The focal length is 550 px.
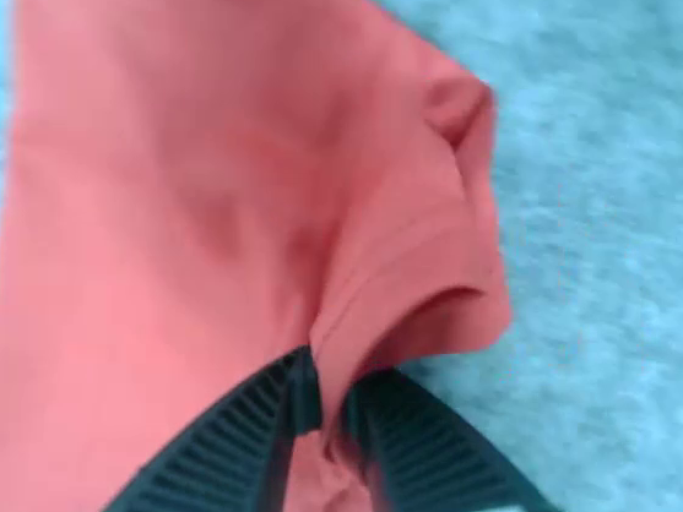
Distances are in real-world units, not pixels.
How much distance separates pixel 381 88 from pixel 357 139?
15 mm

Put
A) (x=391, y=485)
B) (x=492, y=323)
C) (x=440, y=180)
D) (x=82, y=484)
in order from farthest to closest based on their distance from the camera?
(x=82, y=484)
(x=492, y=323)
(x=440, y=180)
(x=391, y=485)

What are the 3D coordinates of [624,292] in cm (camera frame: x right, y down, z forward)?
(8.4, 1.1, 16.2)

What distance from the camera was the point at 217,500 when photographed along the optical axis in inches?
3.30

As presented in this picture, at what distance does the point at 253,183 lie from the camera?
0.520 feet

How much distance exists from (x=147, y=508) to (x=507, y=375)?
0.392 feet

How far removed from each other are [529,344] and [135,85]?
0.449ft

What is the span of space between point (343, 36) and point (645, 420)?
0.466ft

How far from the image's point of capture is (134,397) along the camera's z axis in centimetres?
17.7

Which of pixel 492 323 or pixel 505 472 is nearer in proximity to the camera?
pixel 505 472

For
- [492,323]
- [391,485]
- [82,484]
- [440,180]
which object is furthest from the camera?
[82,484]

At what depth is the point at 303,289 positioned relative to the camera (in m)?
0.160

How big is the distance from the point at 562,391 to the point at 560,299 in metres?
0.029

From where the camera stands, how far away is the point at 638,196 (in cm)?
15.9

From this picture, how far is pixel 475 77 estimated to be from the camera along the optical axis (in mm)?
146

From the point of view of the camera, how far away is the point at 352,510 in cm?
16.7

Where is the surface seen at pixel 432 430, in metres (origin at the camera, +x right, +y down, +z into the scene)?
(0.016, 0.031, 0.098)

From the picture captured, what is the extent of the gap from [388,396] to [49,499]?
5.78 inches

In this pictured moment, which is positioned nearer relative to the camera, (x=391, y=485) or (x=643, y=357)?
(x=391, y=485)

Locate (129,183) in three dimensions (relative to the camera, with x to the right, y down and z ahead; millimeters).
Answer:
(-61, -21, 162)

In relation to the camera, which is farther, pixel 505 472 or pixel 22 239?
pixel 22 239

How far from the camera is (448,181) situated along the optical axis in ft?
0.476

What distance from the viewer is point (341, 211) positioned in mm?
154
